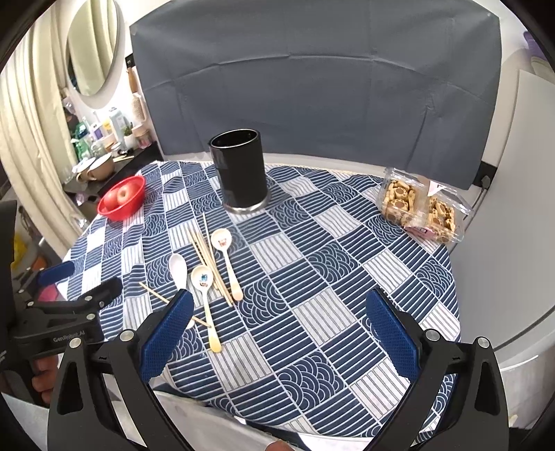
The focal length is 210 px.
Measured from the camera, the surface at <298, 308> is 0.316 m away.
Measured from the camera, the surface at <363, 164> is 0.573 m away.
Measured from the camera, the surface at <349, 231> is 0.414 m away.
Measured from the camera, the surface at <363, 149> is 0.541 m away.
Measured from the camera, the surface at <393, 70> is 0.347 m away.
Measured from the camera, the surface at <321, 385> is 0.228 m away.
